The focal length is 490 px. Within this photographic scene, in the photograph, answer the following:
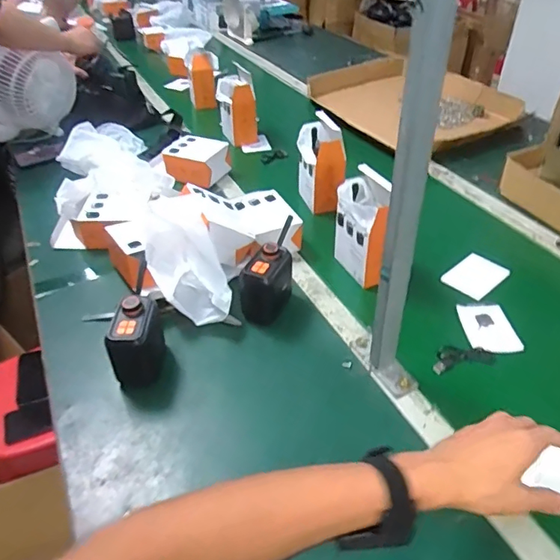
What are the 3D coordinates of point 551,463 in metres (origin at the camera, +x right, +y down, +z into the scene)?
(0.309, 0.209, 0.560)

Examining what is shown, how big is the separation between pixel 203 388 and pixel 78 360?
0.187 metres

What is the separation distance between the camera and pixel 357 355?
2.238 ft

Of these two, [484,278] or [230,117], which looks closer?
[484,278]

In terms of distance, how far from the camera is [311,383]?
0.652 meters

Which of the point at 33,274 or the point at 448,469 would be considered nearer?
the point at 448,469

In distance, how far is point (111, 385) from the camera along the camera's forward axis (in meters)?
0.638

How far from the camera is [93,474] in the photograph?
54.5cm

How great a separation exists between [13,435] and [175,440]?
0.530 meters

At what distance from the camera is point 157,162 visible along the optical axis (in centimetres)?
109.6

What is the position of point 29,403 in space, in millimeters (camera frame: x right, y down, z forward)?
(-492, 242, 966)

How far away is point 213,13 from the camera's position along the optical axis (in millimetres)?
1923

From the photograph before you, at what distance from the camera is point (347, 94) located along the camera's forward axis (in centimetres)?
144.1

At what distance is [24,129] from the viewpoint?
117.7cm

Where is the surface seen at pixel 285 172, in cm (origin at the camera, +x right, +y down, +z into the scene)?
(1.3, -24.9, 113.9)

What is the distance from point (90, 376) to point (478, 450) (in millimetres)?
481

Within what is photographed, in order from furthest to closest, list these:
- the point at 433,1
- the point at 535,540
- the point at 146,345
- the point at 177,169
the point at 177,169 → the point at 146,345 → the point at 535,540 → the point at 433,1

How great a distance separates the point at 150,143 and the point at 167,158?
218 mm

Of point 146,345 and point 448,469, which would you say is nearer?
point 448,469

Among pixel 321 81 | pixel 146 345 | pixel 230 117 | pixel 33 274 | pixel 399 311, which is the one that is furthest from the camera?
pixel 321 81

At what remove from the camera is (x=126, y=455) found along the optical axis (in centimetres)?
56.6

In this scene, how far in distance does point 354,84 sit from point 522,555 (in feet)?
4.162

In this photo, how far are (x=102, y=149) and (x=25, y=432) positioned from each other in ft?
1.927
